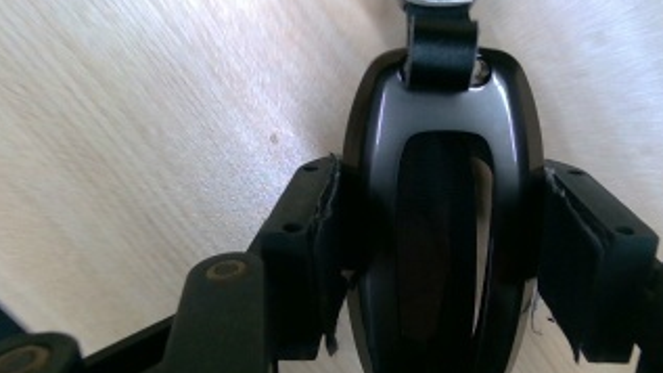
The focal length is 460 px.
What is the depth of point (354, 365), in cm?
13.9
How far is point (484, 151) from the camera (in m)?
0.080
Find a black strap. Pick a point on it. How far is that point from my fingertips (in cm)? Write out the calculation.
Where the fingertips would meet: at (436, 204), depth ≈ 11.2 cm
Black strap: at (442, 30), depth ≈ 7.2 cm
Forward = object depth − fingertip depth = 7.2 − 11.2 = -4.0 cm
Right of the fingertips ≈ -0.2 cm
Down from the fingertips ≈ -3.0 cm
Total distance = √(forward² + right² + down²) = √((-4.0)² + (-0.2)² + (-3.0)²) = 5.0 cm
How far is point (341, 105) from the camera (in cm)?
11.6
